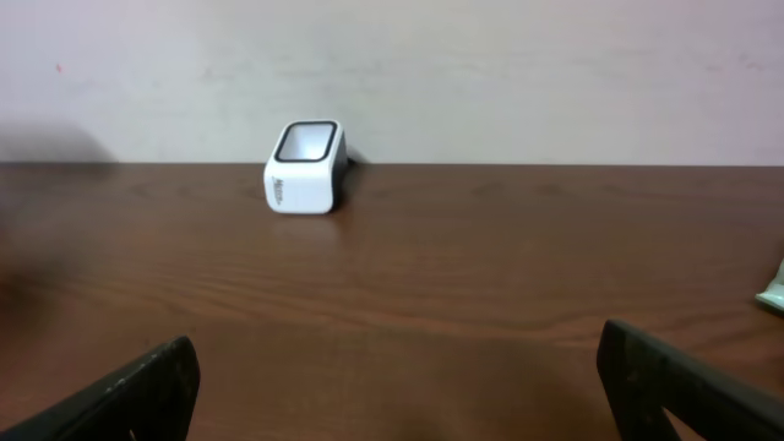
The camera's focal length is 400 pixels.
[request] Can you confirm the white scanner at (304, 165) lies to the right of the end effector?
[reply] No
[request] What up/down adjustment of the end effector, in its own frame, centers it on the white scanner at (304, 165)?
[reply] Down 2.8 inches
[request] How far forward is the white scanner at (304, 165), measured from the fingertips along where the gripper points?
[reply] 15.6 inches
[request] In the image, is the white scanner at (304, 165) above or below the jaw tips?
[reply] Above
